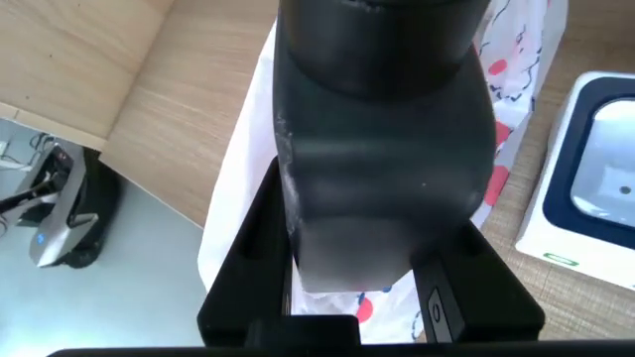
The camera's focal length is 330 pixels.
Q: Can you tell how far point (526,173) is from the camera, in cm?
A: Approximately 24.7 centimetres.
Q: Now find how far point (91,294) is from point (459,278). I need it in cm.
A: Approximately 176.6 centimetres.
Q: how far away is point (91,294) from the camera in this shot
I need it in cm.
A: Approximately 142.0 centimetres.
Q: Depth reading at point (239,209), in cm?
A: Approximately 22.8 centimetres.
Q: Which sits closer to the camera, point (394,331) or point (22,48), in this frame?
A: Point (394,331).
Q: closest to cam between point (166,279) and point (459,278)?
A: Point (459,278).
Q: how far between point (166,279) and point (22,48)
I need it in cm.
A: Approximately 105.6 centimetres.
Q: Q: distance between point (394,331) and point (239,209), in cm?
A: Approximately 13.2 centimetres.
